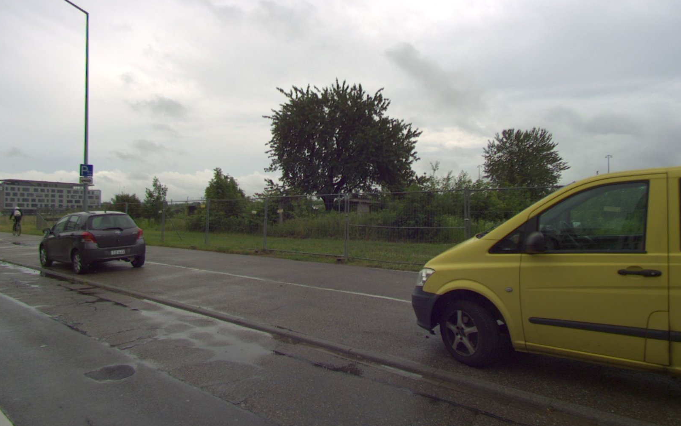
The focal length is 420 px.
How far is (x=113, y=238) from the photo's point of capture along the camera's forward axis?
10.3 m

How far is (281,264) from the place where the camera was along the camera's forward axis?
1204 centimetres

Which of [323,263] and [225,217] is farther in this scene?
[225,217]

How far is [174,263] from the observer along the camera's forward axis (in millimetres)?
12229

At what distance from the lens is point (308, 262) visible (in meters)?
12.5

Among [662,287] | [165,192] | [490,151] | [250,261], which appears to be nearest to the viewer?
[662,287]

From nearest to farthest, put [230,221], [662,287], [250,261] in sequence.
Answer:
[662,287] → [250,261] → [230,221]

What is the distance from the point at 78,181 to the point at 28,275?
4.94 meters

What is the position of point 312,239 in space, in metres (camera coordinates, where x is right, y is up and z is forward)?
(-1.51, -1.34, 22.40)

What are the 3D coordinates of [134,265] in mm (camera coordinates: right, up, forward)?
(-5537, -1376, 11019)

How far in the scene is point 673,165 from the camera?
366 centimetres

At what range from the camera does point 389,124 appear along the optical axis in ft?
104

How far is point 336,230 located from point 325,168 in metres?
10.4

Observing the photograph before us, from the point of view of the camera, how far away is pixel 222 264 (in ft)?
39.5

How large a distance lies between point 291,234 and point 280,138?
10.4m

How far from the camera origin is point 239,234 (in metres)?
26.7

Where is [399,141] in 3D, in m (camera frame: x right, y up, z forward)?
(4.49, 5.32, 32.66)

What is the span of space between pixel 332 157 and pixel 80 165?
1992cm

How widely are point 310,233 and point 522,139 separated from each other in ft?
170

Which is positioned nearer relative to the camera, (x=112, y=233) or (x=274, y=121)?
(x=112, y=233)

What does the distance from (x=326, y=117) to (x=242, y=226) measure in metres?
10.8

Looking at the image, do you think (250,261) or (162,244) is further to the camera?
(162,244)

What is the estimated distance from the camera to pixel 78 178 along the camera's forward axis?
46.8 feet
